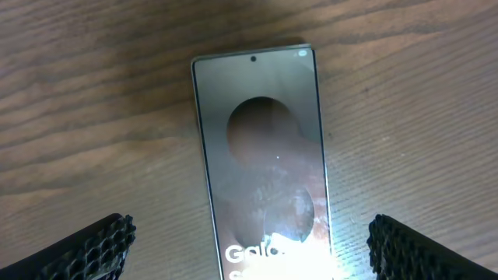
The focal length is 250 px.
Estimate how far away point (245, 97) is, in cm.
15.7
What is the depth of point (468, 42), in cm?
16.7
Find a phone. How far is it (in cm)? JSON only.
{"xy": [257, 85], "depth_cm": 15.6}
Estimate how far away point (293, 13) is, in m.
0.16
